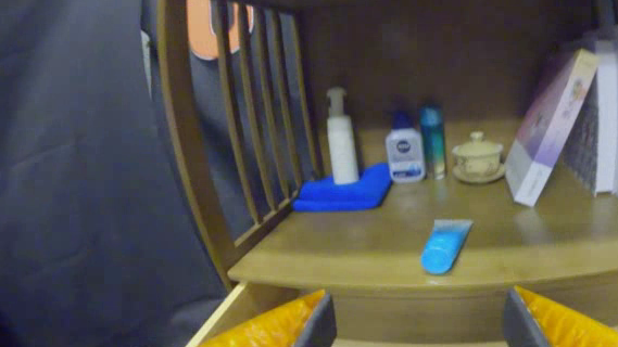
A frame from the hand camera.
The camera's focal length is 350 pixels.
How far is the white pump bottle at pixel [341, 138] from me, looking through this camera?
About 58.8 centimetres.

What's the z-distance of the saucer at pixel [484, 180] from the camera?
About 48.6 centimetres.

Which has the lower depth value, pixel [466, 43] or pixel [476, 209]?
Pixel [476, 209].

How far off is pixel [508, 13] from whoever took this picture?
About 44.3 centimetres.

